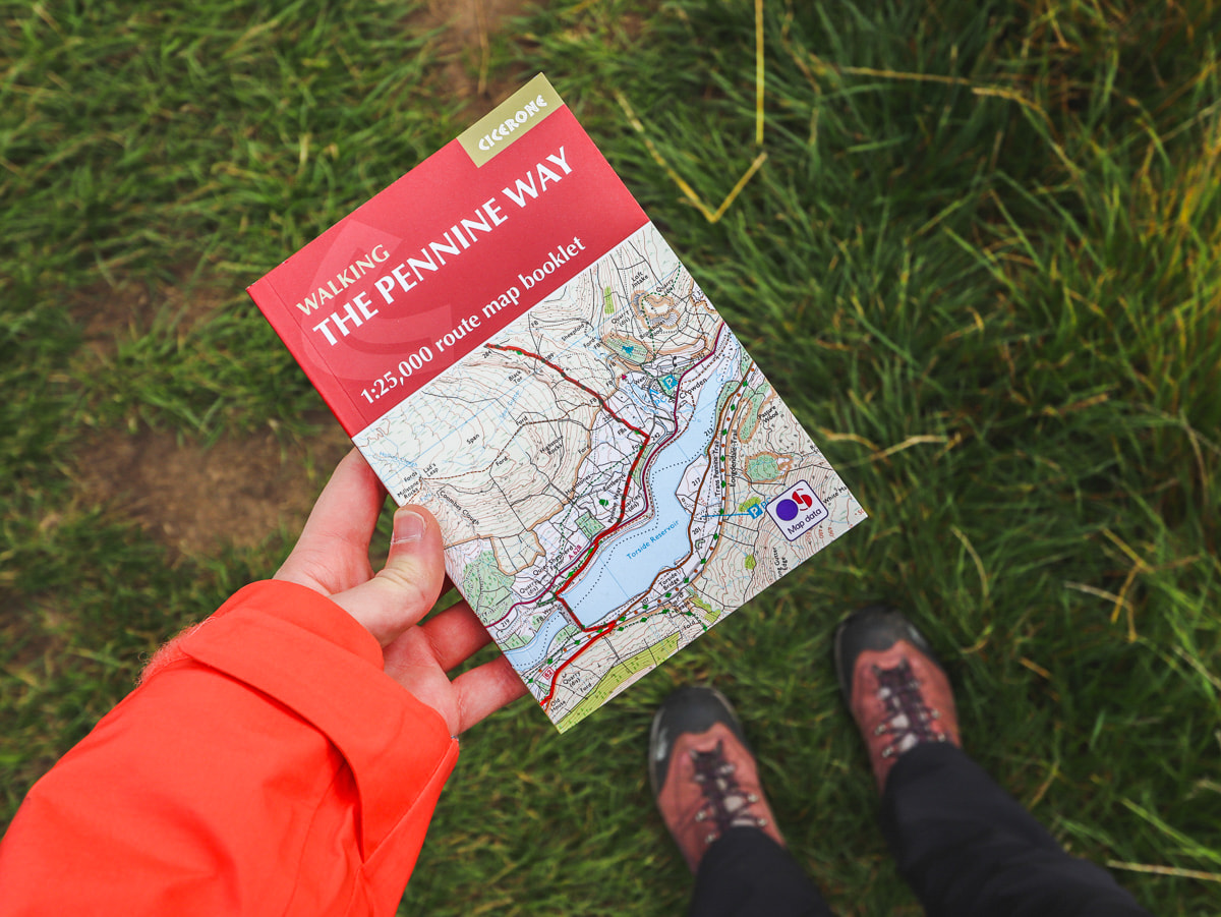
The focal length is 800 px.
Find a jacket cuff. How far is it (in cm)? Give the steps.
Pixel: (334, 695)
Opposite edges: (233, 597), (435, 795)
Size in pixels = sqrt((435 - 233)^2 + (795 - 597)^2) = 283 px
Real size ≈ 8.1 cm
Distance from the camera = focal length * real size / size in pixels = 800 * 8.1 / 283 = 22.9 cm
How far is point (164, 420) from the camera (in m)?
0.394
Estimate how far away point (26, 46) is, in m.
0.388
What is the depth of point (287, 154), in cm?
38.5
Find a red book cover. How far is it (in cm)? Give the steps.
Pixel: (557, 402)
Opposite edges: (396, 182), (713, 622)
Size in pixels = sqrt((713 - 396)^2 + (622 - 182)^2) = 542 px
Real size ≈ 18.6 cm
Distance from the camera = focal length * real size / size in pixels = 800 * 18.6 / 542 = 27.5 cm
